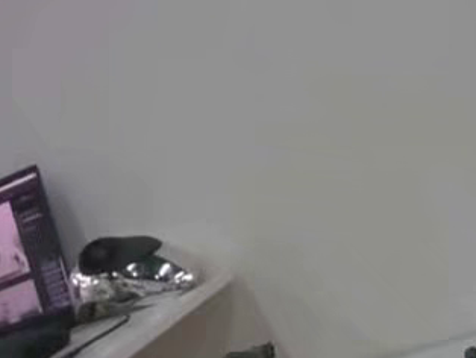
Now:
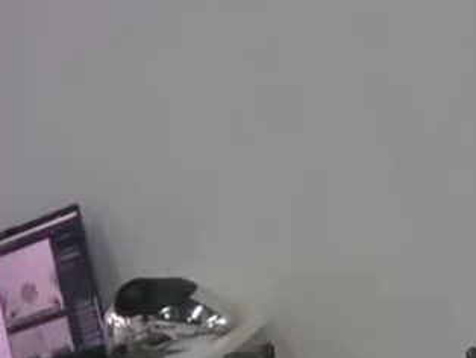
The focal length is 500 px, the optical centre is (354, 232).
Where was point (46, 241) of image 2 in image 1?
[6, 205]
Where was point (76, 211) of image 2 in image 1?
[35, 172]
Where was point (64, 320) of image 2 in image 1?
[30, 283]
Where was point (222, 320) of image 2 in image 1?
[188, 276]
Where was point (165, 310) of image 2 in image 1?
[131, 267]
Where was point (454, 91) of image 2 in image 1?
[412, 39]
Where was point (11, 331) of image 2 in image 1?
out of view
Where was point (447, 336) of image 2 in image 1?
[412, 284]
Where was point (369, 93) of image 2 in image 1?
[328, 43]
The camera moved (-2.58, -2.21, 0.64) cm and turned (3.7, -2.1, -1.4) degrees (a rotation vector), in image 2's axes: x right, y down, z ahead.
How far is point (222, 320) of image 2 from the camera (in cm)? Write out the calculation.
Match in image 1: (188, 276)
Lens distortion: small
With the camera's turn undone = (188, 276) rotated by (-3.7, 2.1, 1.4) degrees = (206, 304)
Parallax in x = 206 - 222 = -16 px
Pixels from centre = 206 - 354 = -148 px
Depth = (focal length * move right - pixels from centre * move ahead) / parallax = (500 * (-2.58) - (-148) * 0.64) / (-16) = (-1290 - (-94.72)) / (-16) = -1195.28 / (-16) = 74.7 cm
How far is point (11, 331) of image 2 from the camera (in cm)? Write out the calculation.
Match in image 1: out of view, so can't triangulate
Estimated depth ≈ 85.9 cm
